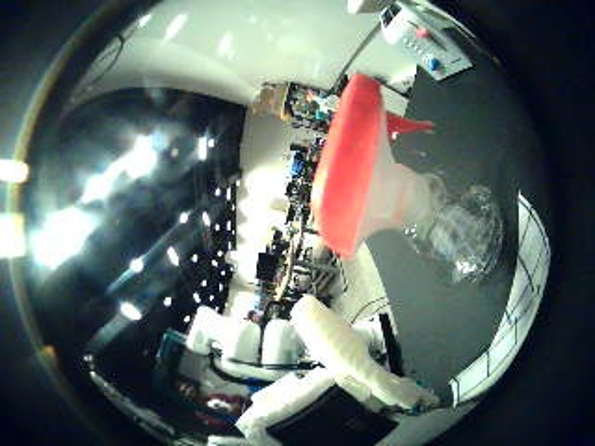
Ranking the spot at pixel 199,277 and the spot at pixel 396,322 by distance from the camera, which comes out farther? the spot at pixel 199,277
Tell me the distance between the camera and the spot at pixel 227,140. 4.0 m
Report the depth value at the spot at pixel 246,214. 6.0 m
Tell me the distance between the camera and the spot at pixel 367,322. 0.4 m
What's farther from the viewpoint: the spot at pixel 255,190 or the spot at pixel 181,203? the spot at pixel 255,190
